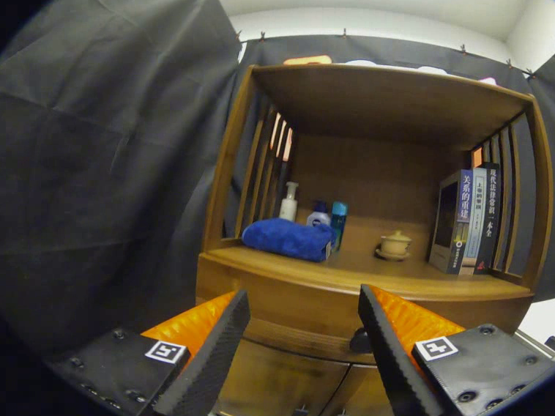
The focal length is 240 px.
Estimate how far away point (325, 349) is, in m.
0.258
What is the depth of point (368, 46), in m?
0.829
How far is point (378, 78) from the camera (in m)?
0.374
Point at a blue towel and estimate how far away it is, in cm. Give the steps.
Location: (284, 238)
Edges: (243, 232), (330, 244)
Size in the image = √((330 - 243)² + (244 - 232)²) = 88 px
Real size ≈ 17.5 cm
Depth = focal length · real size / size in the image = 240 · 17.5 / 88 = 47.7 cm
